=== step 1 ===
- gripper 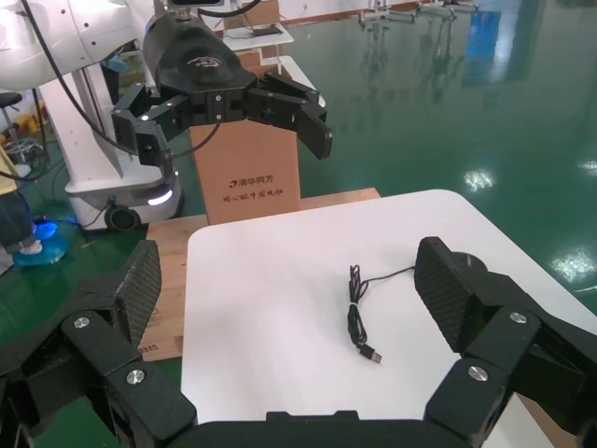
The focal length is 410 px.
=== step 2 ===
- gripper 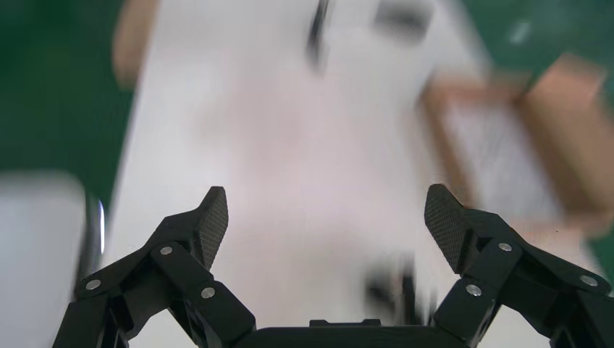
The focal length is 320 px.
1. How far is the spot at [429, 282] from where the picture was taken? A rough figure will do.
0.3 metres.
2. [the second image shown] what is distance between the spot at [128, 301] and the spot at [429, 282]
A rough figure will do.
0.3 metres.
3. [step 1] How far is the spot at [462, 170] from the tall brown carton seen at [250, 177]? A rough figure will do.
1.3 metres.
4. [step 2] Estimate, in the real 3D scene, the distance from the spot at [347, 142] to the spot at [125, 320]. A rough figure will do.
0.3 metres.
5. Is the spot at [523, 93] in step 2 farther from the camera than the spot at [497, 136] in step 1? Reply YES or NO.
NO.
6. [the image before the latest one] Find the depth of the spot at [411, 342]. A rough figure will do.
0.6 metres.
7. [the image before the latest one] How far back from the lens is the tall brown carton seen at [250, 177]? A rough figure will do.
1.5 metres.
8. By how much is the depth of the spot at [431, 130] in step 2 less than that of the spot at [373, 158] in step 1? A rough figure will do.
2.0 metres.
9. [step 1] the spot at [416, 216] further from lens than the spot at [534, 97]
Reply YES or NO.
NO.
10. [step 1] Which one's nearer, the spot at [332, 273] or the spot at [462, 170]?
The spot at [332, 273].
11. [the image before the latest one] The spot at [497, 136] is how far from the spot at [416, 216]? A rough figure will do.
2.1 metres.
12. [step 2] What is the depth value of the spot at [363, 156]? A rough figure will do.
0.4 metres.
